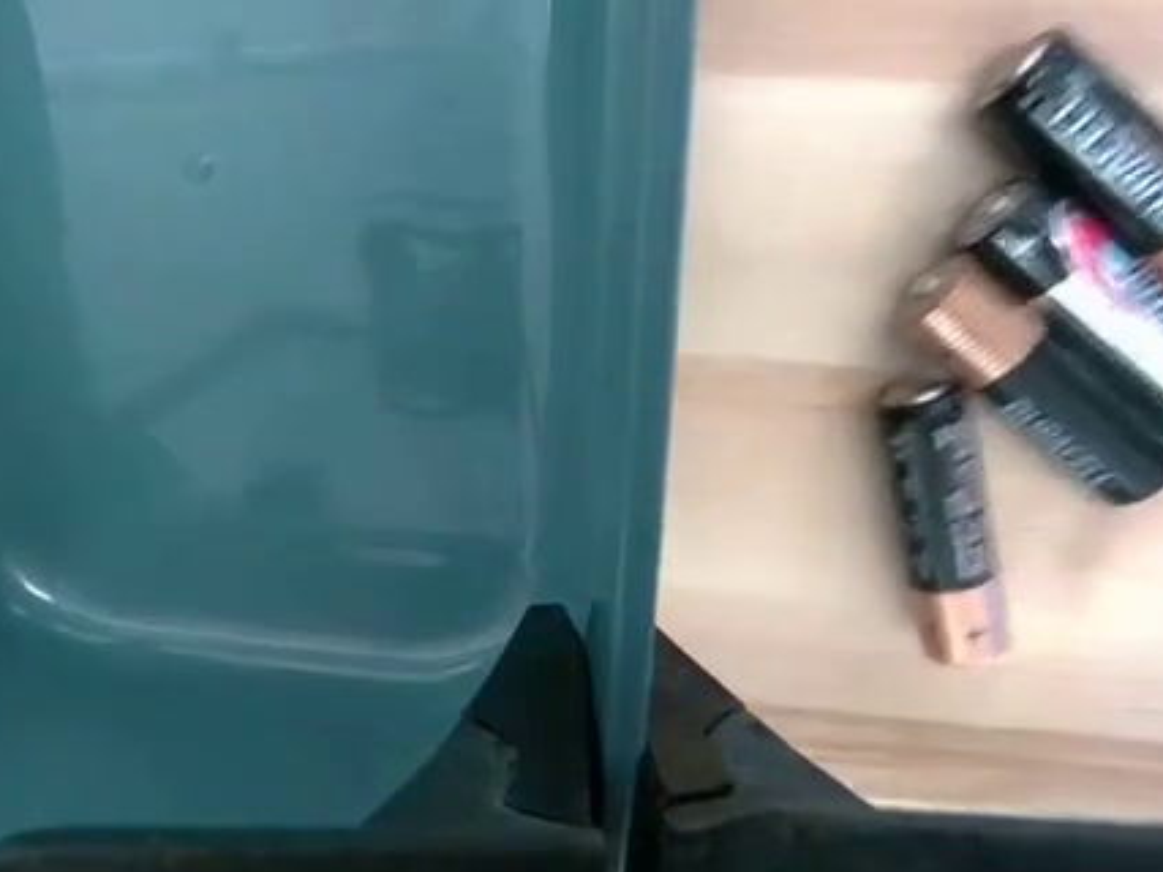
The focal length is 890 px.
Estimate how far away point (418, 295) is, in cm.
15.3
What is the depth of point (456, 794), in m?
0.062
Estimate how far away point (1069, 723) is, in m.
0.168
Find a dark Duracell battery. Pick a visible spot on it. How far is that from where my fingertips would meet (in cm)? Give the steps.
Where the fingertips would meet: at (552, 649), depth: about 10.9 cm
Dark Duracell battery: at (970, 322), depth: about 13.2 cm
Forward = object depth - fingertip depth = 13.2 - 10.9 = 2.3 cm
Right of the fingertips: about 6.5 cm
Down from the fingertips: about -4.5 cm
Distance = sqrt(forward^2 + right^2 + down^2) = sqrt(2.3^2 + 6.5^2 + (-4.5)^2) = 8.2 cm
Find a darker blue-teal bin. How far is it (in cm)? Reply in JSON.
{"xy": [129, 303], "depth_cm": 16.0}
